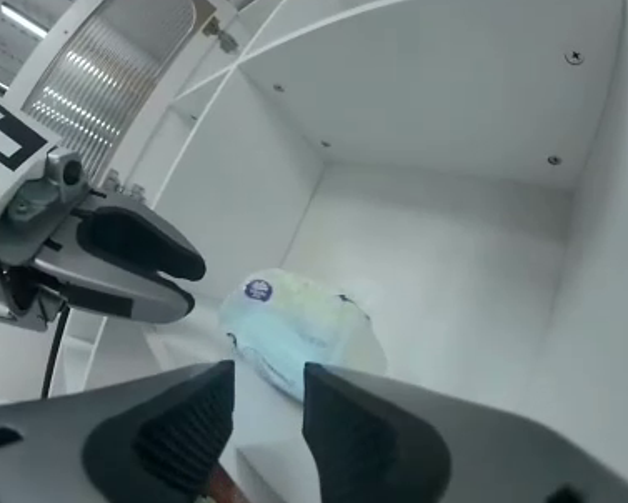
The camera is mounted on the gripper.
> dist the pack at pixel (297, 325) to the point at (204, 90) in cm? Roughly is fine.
41 cm
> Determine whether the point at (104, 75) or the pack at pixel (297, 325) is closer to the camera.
the pack at pixel (297, 325)
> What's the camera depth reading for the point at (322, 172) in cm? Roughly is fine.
46 cm
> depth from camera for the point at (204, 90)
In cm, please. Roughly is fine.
36 cm
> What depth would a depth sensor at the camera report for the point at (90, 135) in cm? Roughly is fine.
35 cm
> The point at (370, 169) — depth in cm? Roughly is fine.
41 cm
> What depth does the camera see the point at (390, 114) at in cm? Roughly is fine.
28 cm
